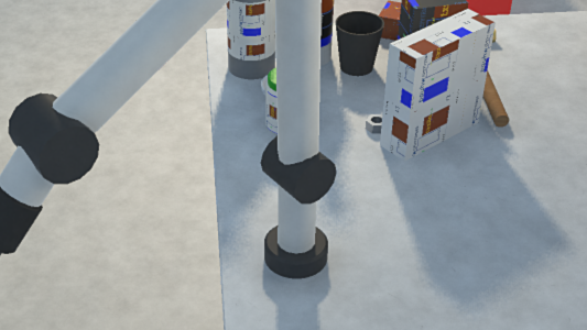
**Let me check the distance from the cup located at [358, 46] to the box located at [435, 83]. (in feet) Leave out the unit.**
0.8

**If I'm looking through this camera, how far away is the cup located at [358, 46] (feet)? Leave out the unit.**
5.6

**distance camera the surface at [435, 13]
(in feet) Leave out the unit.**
5.4

